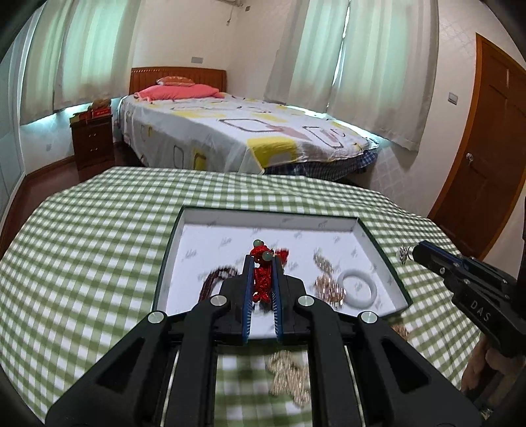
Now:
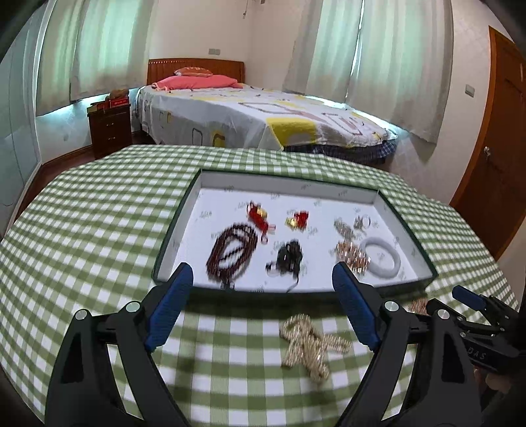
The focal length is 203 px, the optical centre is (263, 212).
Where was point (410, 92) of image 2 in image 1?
[393, 101]
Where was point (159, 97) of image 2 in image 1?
[141, 109]
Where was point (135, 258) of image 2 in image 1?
[129, 301]
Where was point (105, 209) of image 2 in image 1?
[93, 246]
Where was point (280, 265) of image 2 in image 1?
[264, 305]
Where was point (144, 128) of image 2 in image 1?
[126, 140]
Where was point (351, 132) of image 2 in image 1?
[332, 145]
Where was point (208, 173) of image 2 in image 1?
[190, 210]
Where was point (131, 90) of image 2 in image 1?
[113, 100]
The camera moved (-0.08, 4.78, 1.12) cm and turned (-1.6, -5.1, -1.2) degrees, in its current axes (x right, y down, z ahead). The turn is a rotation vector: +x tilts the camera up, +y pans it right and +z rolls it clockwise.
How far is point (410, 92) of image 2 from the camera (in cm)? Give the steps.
Same point in image 1: (393, 101)
Lens distortion: too large to triangulate
Depth ≈ 107.5 cm
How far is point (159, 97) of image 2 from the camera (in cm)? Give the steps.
Same point in image 1: (141, 109)
Lens distortion: too large to triangulate
Depth ≈ 116.1 cm
